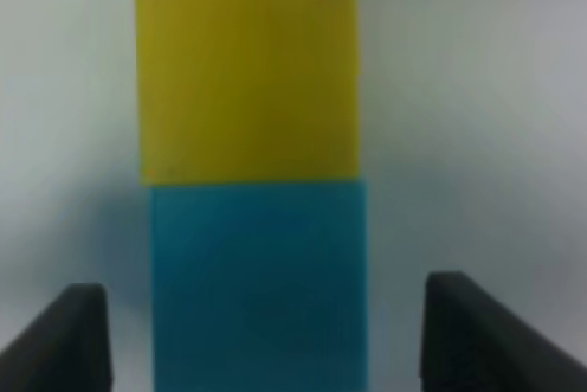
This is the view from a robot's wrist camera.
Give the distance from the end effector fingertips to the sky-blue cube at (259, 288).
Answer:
7 mm.
